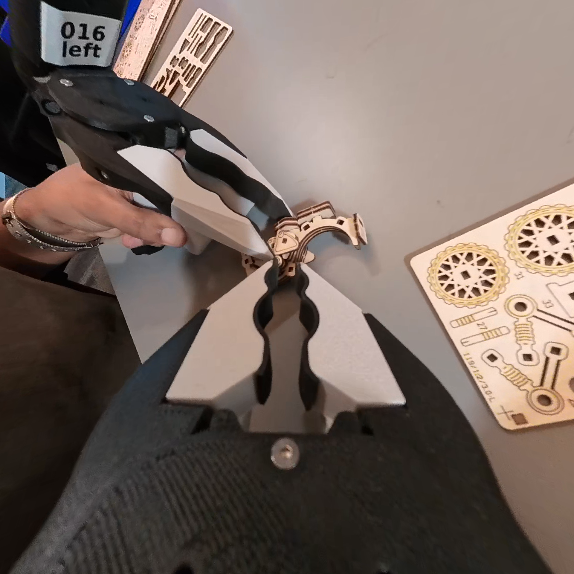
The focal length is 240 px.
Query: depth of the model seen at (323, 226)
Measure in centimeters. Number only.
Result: 15.2
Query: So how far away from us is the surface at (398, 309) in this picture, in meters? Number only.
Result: 0.140
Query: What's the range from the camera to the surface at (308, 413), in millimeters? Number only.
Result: 155
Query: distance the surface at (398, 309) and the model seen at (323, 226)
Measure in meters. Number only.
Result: 0.067
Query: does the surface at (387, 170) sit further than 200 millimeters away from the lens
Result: No.
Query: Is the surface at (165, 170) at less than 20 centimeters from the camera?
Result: Yes.
